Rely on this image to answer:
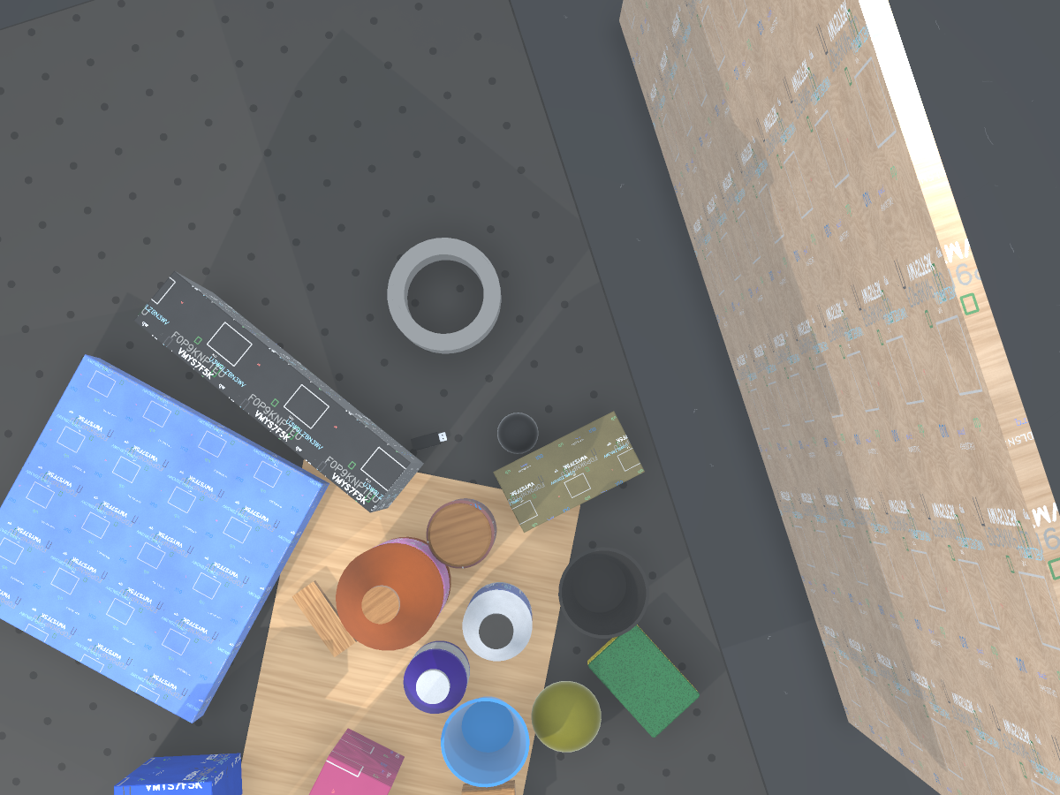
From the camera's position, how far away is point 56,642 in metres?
1.740

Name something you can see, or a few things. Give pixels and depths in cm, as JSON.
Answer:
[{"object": "jar", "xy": [461, 533], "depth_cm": 165.6}, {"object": "ball", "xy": [518, 433], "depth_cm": 177.0}]

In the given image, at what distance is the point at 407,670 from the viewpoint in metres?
1.702

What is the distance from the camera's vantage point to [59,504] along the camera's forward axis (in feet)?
5.724

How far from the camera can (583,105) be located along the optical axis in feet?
8.857

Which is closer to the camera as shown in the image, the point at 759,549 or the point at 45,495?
the point at 45,495

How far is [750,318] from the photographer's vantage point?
7.713ft

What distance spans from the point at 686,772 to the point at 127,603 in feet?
1.831

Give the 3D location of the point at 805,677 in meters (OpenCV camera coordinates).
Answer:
(0.395, 0.403, 2.667)

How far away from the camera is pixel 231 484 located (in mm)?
1745

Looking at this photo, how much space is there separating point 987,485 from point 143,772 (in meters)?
0.810

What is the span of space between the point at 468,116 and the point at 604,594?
1.593 feet

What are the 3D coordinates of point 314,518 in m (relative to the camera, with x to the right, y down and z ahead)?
(-0.209, 0.118, 1.805)

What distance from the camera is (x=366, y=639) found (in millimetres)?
1557

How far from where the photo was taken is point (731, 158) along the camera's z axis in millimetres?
2095

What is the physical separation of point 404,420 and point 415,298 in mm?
120

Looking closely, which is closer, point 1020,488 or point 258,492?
point 1020,488

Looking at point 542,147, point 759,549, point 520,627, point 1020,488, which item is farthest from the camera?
point 759,549
